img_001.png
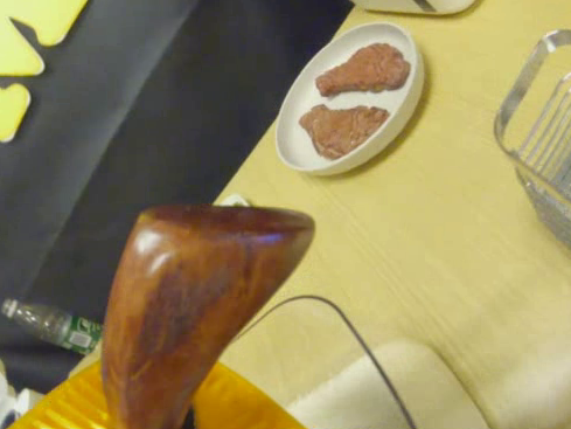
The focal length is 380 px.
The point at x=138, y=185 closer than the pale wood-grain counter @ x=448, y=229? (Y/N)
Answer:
N
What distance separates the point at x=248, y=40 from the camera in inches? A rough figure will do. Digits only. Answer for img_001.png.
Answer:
23
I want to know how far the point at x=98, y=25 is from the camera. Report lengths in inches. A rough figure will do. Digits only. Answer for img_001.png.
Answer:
19
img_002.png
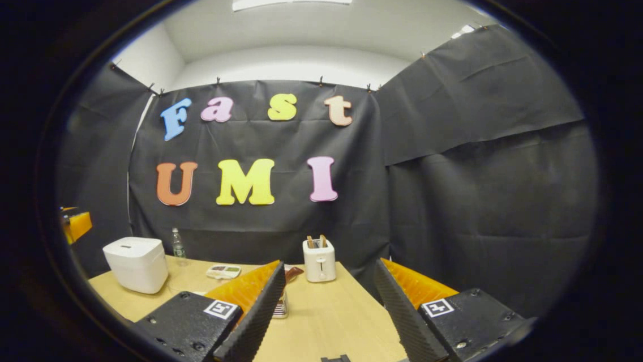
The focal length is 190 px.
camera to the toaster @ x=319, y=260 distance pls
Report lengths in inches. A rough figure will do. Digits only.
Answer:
25
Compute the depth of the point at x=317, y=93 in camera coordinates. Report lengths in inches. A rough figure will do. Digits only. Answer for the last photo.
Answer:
48
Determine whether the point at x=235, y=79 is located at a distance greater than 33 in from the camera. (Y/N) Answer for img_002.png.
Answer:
Y
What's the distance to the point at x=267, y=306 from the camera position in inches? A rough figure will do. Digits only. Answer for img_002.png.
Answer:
3
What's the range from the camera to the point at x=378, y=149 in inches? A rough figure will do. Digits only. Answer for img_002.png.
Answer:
47
